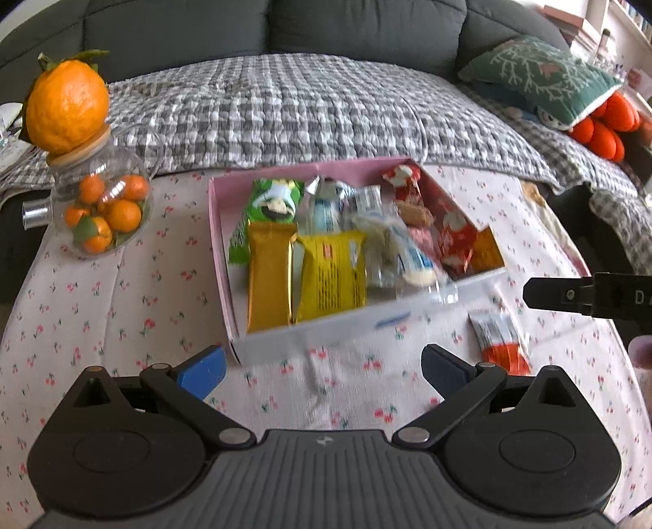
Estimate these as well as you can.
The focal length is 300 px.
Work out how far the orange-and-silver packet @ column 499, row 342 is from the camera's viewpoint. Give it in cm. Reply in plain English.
Close to 23.9 cm.
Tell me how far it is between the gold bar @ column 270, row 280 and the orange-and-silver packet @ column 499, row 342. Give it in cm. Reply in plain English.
They're about 21.1 cm apart.
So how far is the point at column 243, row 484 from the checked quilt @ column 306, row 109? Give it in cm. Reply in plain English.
The distance is about 43.1 cm.
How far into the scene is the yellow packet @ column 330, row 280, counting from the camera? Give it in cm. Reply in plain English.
24.0 cm.
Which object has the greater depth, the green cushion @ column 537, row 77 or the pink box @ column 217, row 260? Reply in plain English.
I'd go with the green cushion.
